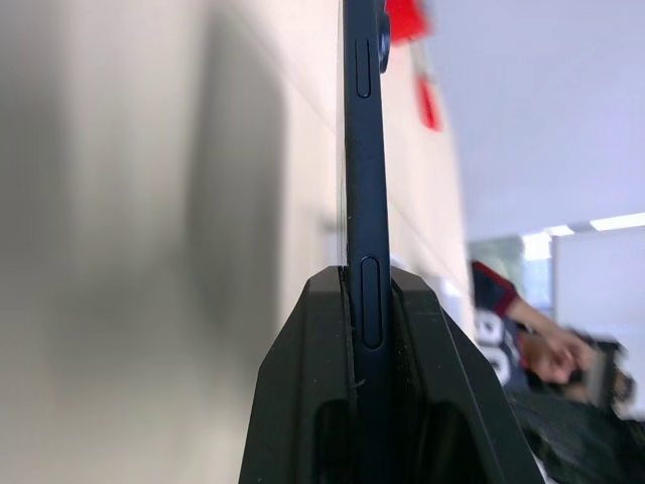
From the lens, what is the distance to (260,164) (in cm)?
18.0

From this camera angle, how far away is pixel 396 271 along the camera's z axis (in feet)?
0.285

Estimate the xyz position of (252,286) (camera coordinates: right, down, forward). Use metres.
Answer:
(-0.028, 0.017, 0.161)

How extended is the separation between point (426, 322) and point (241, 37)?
0.543 ft

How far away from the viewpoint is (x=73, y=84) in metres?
0.106

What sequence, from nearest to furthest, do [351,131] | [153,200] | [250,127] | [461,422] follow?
[461,422], [351,131], [153,200], [250,127]

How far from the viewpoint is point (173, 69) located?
14.0 cm

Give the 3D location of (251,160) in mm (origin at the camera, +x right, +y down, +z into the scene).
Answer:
(-31, -36, 174)

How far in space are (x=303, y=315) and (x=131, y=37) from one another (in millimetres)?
110

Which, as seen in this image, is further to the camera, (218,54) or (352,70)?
(218,54)

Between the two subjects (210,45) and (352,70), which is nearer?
(352,70)

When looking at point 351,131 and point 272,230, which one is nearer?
point 351,131

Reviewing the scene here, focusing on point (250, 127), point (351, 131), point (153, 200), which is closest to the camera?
point (351, 131)

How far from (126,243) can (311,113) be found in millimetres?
148

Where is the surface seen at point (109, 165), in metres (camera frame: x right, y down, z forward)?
(-0.060, -0.022, 0.112)

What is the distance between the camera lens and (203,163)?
0.147 m

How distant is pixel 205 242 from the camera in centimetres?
14.2

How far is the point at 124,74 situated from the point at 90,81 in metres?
0.013

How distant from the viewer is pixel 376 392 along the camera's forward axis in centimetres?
7.0

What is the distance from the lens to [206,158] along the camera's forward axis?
148 millimetres

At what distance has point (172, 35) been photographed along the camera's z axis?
0.142m

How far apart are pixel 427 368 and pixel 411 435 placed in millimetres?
11

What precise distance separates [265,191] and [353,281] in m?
0.112
